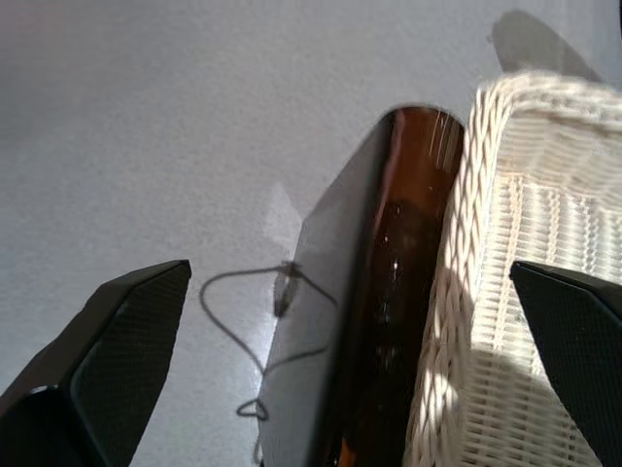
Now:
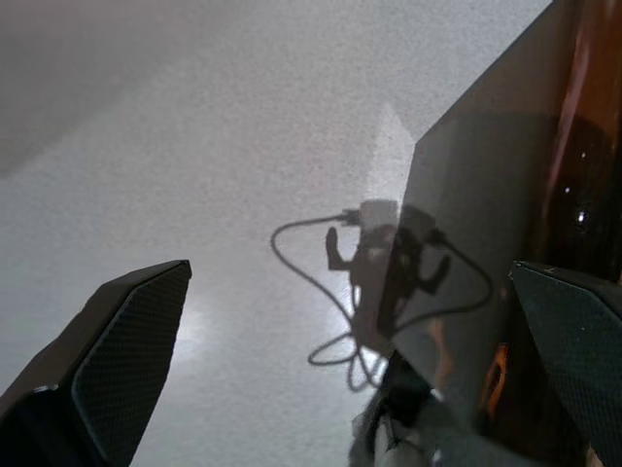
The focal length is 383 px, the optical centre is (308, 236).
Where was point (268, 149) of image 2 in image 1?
[157, 219]
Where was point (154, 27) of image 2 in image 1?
[49, 87]
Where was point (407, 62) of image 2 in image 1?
[298, 146]
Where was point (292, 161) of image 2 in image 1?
[180, 233]
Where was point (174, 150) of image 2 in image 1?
[56, 213]
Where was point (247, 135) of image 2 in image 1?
[136, 204]
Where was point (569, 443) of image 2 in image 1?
out of view
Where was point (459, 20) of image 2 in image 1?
[346, 114]
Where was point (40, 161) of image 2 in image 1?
out of view
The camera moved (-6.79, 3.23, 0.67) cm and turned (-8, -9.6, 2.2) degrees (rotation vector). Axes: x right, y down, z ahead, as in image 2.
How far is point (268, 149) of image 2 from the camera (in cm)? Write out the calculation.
In image 1: (157, 219)
Lens distortion: small
Corrected for the turn = (157, 219) rotated by (8, 9.6, -2.2) degrees = (224, 171)
Shift in x = 224 - 268 = -44 px
Pixels from centre = 224 - 308 = -84 px
Depth = (focal length · move right - pixels from centre · move ahead) / shift = (383 · (-6.79) - (-84) · 0.67) / (-44) = (-2600.57 - (-56.28)) / (-44) = -2544.29 / (-44) = 57.8 cm
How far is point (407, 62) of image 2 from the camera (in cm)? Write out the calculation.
In image 1: (298, 146)
Lens distortion: small
Corrected for the turn = (298, 146) rotated by (8, 9.6, -2.2) degrees = (359, 85)
Shift in x = 359 - 407 = -48 px
Pixels from centre = 359 - 308 = 51 px
Depth = (focal length · move right - pixels from centre · move ahead) / shift = (383 · (-6.79) - 51 · 0.67) / (-48) = (-2600.57 - 34.17) / (-48) = -2634.74 / (-48) = 54.9 cm
